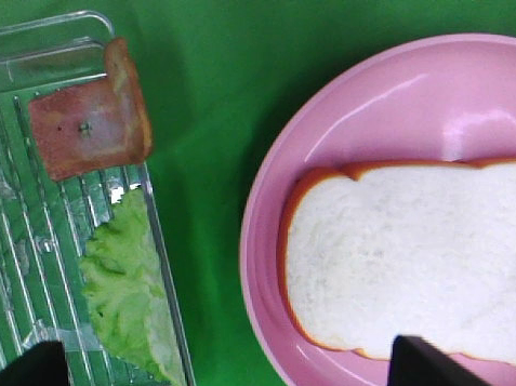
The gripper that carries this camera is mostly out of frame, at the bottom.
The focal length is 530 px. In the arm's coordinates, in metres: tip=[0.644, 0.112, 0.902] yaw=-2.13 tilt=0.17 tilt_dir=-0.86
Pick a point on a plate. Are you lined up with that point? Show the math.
Plate: at (457, 96)
Where the gripper would land: (206, 232)
Error right in the image ~ 0.124 m
Error up in the image ~ 0.072 m
Image right, in the arm's axes = (cos(yaw), sin(yaw)) = (cos(-2.13), sin(-2.13)) = (-0.531, -0.848)
Image up, in the arm's axes = (-sin(yaw), cos(yaw)) = (0.848, -0.531)
Move = error right * image right + error up * image up = 0.124 * (-0.531, -0.848) + 0.072 * (0.848, -0.531) = (-0.005, -0.143) m
New position = tip + move = (0.644, 0.112) + (-0.005, -0.143) = (0.639, -0.031) m
Length of the move = sqrt((-0.005)**2 + (-0.143)**2) = 0.143 m
Lined up (within 0.02 m)? 0.143 >= 0.02, so no
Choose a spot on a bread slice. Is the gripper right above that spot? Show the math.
Bread slice: at (425, 249)
Where the gripper would land: (206, 232)
Error right in the image ~ 0.108 m
Error up in the image ~ -0.002 m
Image right, in the arm's axes = (cos(yaw), sin(yaw)) = (cos(-2.13), sin(-2.13)) = (-0.531, -0.848)
Image up, in the arm's axes = (-sin(yaw), cos(yaw)) = (0.848, -0.531)
Move = error right * image right + error up * image up = 0.108 * (-0.531, -0.848) + (-0.002) * (0.848, -0.531) = (-0.059, -0.091) m
New position = tip + move = (0.644, 0.112) + (-0.059, -0.091) = (0.585, 0.021) m
Length of the move = sqrt((-0.059)**2 + (-0.091)**2) = 0.108 m
Lined up (within 0.02 m)? 0.108 >= 0.02, so no
